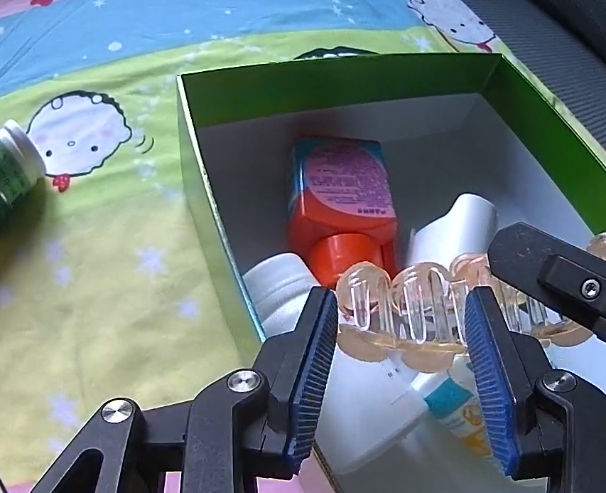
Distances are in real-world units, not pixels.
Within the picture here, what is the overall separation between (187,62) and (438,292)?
23.8 centimetres

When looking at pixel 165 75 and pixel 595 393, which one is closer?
pixel 595 393

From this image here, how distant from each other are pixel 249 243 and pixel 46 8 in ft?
0.993

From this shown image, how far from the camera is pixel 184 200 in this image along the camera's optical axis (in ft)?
0.759

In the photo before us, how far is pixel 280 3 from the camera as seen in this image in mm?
343

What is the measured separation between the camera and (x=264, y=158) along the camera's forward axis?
0.238 meters

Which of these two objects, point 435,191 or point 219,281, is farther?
point 435,191

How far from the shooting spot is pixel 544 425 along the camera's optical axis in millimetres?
67

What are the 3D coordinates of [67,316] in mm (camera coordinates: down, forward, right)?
(37, 192, -117)

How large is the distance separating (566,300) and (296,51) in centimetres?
27.9

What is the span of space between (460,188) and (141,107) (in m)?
0.212

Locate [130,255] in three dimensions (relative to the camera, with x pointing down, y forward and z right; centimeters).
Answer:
(0.6, 21.2, -8.9)

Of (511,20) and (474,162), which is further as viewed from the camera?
(511,20)

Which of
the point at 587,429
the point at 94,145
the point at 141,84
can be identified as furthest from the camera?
the point at 141,84

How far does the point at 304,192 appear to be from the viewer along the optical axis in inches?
7.82

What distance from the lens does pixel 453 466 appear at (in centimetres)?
17.3

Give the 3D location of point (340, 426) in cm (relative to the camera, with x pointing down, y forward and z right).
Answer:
(6.1, 13.9, 1.0)

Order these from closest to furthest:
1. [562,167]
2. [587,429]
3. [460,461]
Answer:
[587,429] → [460,461] → [562,167]

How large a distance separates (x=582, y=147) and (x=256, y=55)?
23.1cm

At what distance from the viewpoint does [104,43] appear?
28.8 centimetres

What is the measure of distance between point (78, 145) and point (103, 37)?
4.37 inches

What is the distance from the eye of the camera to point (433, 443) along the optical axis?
178mm

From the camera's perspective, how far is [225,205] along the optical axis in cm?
22.9
